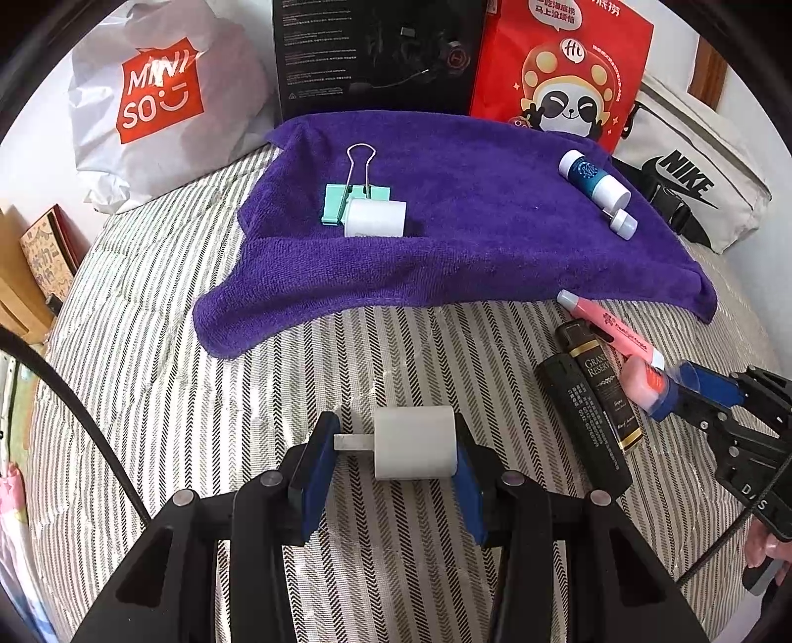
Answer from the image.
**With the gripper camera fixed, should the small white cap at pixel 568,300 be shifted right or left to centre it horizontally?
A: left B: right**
A

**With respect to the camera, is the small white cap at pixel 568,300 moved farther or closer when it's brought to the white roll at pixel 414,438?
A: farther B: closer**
B

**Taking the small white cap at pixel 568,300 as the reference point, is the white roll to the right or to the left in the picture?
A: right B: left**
B

